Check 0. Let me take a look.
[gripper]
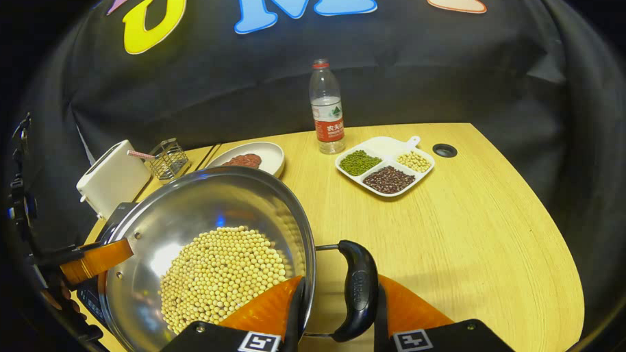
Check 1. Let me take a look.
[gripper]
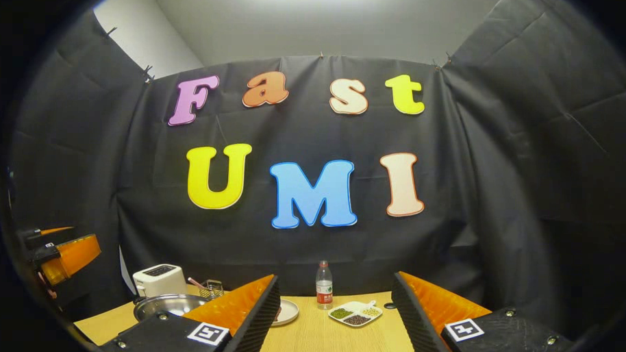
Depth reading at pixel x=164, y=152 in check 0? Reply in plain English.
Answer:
Measured from the camera, pixel x=164, y=152 in check 0 is 49 cm away.
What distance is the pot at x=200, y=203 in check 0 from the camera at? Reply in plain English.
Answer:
The pot at x=200, y=203 in check 0 has a depth from the camera of 25 cm.
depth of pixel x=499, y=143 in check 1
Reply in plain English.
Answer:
From where the picture was taken, pixel x=499, y=143 in check 1 is about 63 cm away.
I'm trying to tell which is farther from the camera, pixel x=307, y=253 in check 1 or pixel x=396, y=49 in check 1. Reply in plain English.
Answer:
Between pixel x=307, y=253 in check 1 and pixel x=396, y=49 in check 1, the more distant from the lens is pixel x=396, y=49 in check 1.
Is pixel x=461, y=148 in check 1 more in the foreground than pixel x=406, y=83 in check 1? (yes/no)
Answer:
Yes
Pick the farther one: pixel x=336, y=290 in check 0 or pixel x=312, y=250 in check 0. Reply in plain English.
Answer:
Of the pair pixel x=336, y=290 in check 0 and pixel x=312, y=250 in check 0, the one farther out is pixel x=336, y=290 in check 0.
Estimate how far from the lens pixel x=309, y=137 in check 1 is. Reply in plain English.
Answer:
Relative to the camera, pixel x=309, y=137 in check 1 sits at a depth of 96 cm.
